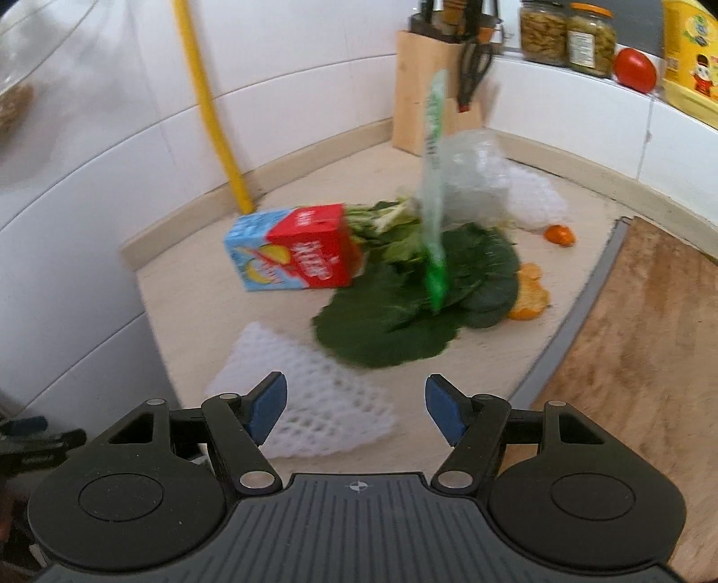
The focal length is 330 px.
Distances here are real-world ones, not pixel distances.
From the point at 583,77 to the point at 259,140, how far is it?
47.9cm

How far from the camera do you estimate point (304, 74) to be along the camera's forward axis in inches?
16.44

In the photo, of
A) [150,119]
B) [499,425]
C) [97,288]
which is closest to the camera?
[499,425]

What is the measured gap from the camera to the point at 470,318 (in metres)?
0.23

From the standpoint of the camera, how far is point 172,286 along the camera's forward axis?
348 millimetres

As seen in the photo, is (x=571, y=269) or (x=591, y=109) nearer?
(x=571, y=269)

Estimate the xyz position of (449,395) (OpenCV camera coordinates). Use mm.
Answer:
(30, 30, 106)

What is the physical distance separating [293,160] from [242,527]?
51.5 cm

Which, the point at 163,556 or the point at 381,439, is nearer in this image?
the point at 163,556

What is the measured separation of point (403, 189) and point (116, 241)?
15.49 inches

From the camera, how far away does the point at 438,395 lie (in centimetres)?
11.4

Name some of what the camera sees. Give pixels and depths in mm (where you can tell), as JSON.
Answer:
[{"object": "counter", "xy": [189, 278], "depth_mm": 353}, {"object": "white foam net", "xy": [310, 399]}]

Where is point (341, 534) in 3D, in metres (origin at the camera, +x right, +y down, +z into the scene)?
(-0.003, 0.036, 0.043)

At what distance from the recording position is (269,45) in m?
0.36

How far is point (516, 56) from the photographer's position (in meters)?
0.40

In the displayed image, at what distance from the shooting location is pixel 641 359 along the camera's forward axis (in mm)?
175

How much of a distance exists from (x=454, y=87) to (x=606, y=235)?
27.4 centimetres

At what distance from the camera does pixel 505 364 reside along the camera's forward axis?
0.22 meters
